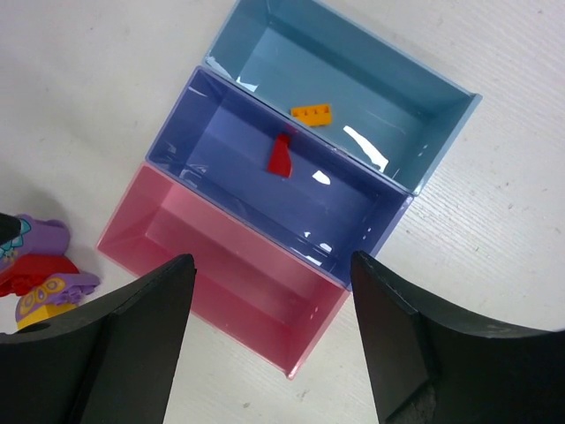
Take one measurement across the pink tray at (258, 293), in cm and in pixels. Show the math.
Real size ≈ 16.5 cm
Edges: (121, 202), (320, 336)
Apparent size = √((320 - 121)² + (336 - 202)²) = 240 px
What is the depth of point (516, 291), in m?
0.29
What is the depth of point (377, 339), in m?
0.11
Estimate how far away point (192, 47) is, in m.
0.30
